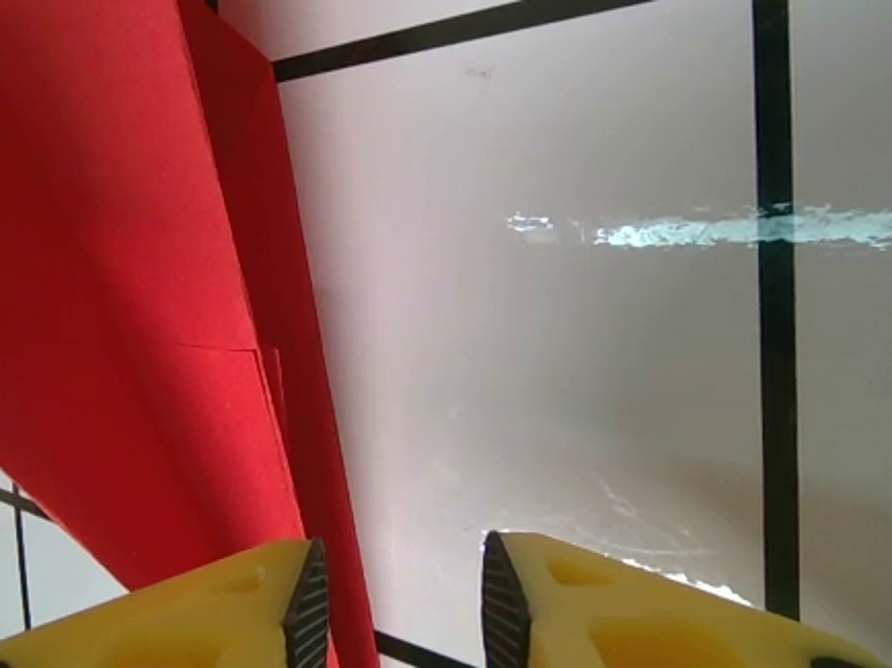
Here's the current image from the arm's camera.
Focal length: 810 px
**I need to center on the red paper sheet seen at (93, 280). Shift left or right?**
left

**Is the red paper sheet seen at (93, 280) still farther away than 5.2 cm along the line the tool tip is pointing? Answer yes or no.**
yes

